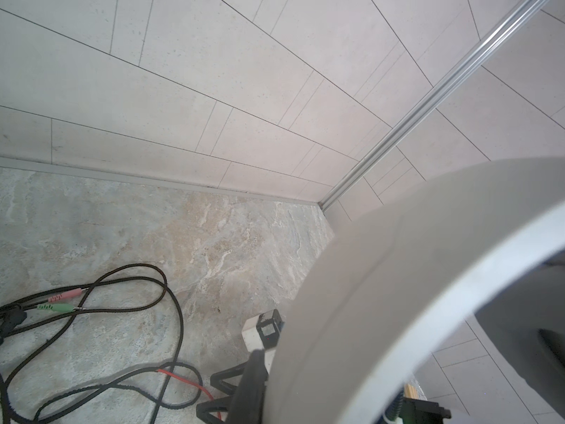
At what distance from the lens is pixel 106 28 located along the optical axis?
1.048ft

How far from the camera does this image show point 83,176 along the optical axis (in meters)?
0.41

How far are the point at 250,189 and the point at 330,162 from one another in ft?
0.89

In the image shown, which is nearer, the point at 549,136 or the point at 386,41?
the point at 386,41

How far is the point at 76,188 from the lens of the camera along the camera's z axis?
39.1 cm

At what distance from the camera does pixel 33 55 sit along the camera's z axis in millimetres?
305

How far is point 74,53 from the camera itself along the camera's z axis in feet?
1.06

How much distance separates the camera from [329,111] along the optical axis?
61.2 centimetres

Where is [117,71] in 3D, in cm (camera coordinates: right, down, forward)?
(-25.3, -19.9, 35.9)

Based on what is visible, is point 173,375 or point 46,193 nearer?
point 173,375

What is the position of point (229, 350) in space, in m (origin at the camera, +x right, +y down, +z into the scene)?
(-0.091, 0.219, 0.386)

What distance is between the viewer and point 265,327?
0.894 ft

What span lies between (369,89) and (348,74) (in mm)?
96

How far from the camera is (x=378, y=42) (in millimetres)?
520

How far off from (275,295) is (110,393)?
0.32 m

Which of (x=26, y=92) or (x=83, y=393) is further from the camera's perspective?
(x=26, y=92)

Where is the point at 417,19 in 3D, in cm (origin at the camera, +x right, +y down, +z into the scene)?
(27.1, -36.3, 51.6)

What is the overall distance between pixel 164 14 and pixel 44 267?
1.197ft

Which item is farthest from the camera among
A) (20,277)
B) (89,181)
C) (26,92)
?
(89,181)

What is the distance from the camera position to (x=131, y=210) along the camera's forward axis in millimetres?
428

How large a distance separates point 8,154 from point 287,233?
57.5 centimetres

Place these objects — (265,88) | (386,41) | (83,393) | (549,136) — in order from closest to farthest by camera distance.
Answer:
(83,393) < (265,88) < (386,41) < (549,136)

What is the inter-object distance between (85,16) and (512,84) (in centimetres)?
85.6
